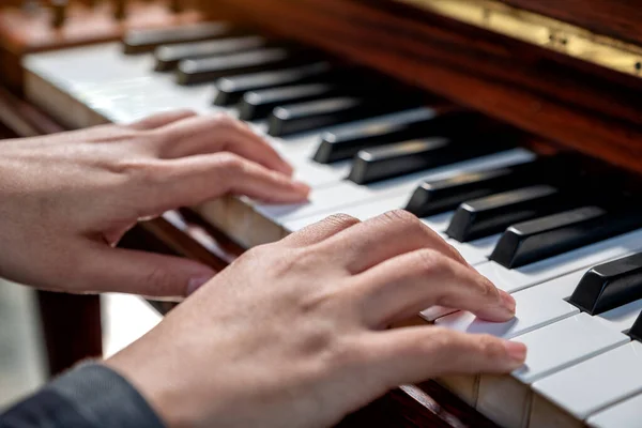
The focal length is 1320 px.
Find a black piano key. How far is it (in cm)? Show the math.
Pixel: (412, 157)
Endpoints: (351, 168), (503, 144)
Size in the image = sqrt((503 - 351)^2 + (168 - 144)^2) = 154 px
Real size: about 7.5 cm
Depth = focal length * real size / size in the image = 1320 * 7.5 / 154 = 64.3 cm
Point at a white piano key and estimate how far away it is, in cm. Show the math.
Pixel: (382, 189)
Endpoints: (264, 215), (532, 153)
Size in the image = sqrt((532 - 264)^2 + (215 - 153)^2) = 275 px
Real size: about 12.8 cm
Depth = focal length * real size / size in the image = 1320 * 12.8 / 275 = 61.4 cm
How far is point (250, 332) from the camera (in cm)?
47.1
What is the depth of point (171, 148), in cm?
61.9
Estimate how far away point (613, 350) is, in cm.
49.3
